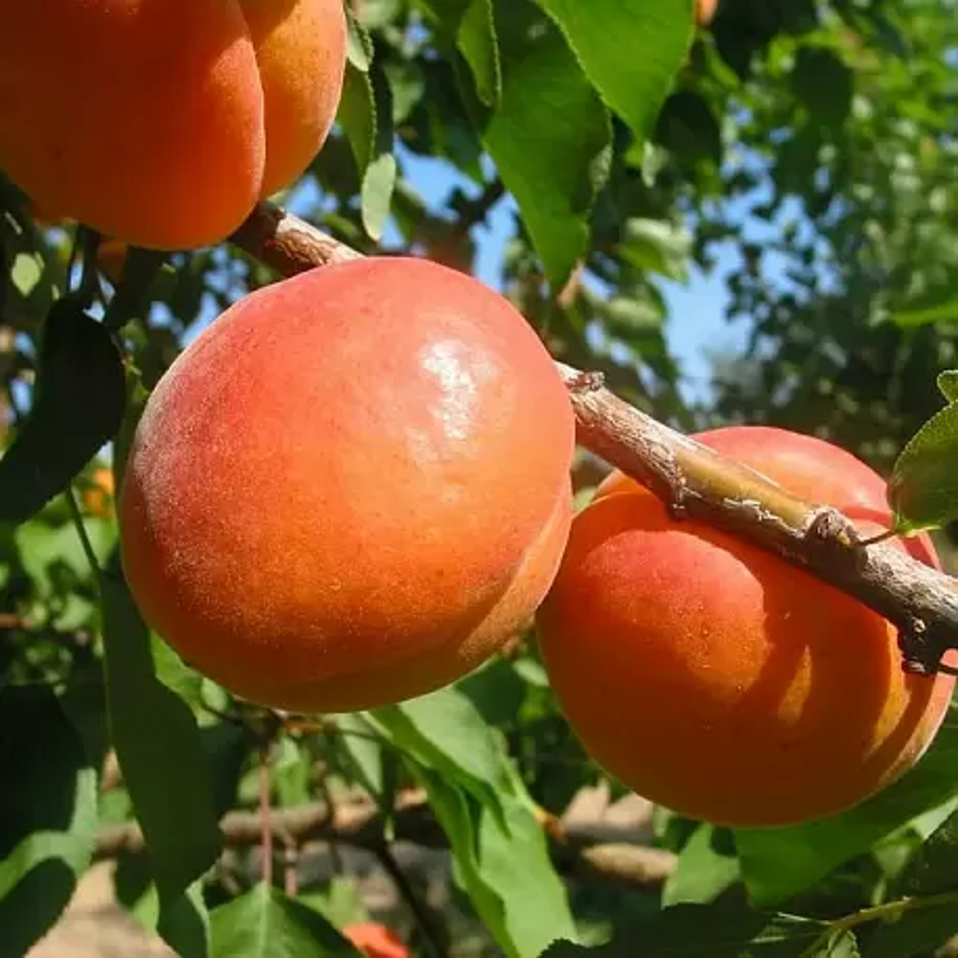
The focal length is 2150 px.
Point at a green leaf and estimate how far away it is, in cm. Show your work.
Position in the image: (155, 749)
Edge pixels: (109, 574), (189, 883)
Size in pixels = √((189 − 109)² + (883 − 574)²) = 319 px
True size ≈ 4.6 cm
Distance = focal length × true size / size in pixels = 2150 × 4.6 / 319 = 31.0 cm
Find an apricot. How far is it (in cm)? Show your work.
Position in the image: (350, 488)
Edge pixels: (178, 651), (526, 325)
Size in pixels = √((526 − 178)² + (651 − 325)²) = 477 px
True size ≈ 5.4 cm
Distance = focal length × true size / size in pixels = 2150 × 5.4 / 477 = 24.3 cm
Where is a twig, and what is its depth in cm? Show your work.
Position in the image: (415, 833)
Edge pixels: (101, 829), (674, 858)
Size in pixels = √((674 − 101)² + (858 − 829)²) = 574 px
True size ≈ 12.9 cm
Distance = focal length × true size / size in pixels = 2150 × 12.9 / 574 = 48.3 cm
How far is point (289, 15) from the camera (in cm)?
26.3
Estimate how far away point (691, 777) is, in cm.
26.9
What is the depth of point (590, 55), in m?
0.32
